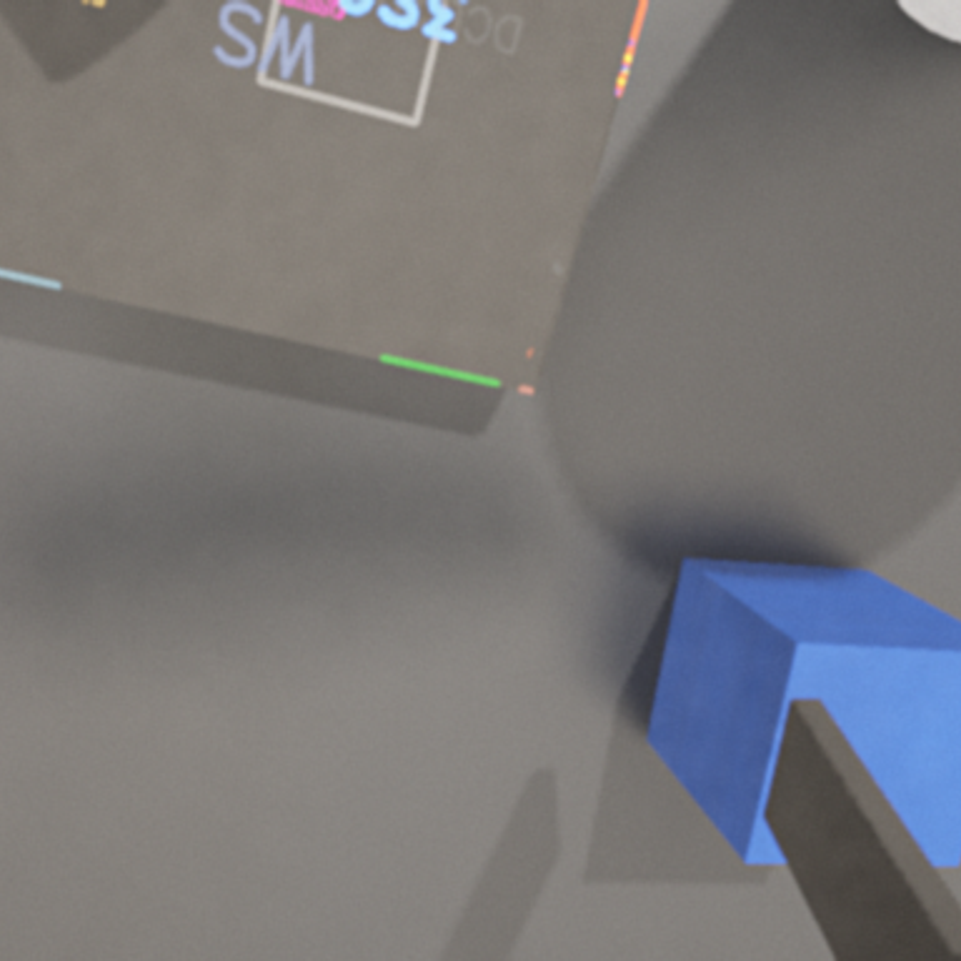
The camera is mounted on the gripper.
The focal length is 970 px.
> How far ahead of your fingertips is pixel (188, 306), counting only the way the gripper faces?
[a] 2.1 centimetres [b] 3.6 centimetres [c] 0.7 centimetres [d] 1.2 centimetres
b
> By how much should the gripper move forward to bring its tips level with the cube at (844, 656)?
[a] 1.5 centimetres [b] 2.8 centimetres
a
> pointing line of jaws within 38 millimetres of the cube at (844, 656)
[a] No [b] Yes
a
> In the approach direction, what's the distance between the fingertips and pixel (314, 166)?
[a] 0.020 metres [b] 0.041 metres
b
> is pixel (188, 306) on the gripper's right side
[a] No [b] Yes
a
